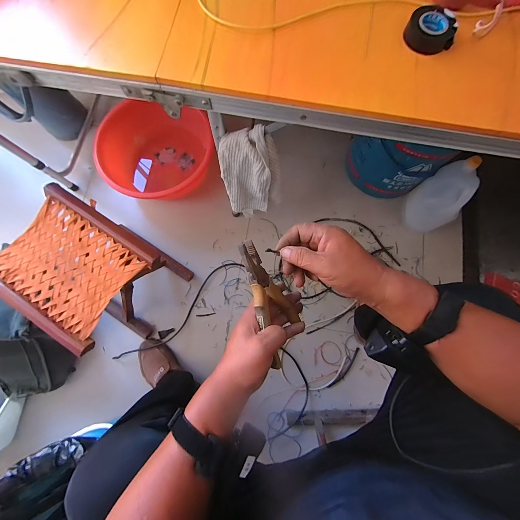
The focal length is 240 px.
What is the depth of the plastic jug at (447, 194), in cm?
71.7
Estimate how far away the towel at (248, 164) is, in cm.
51.8
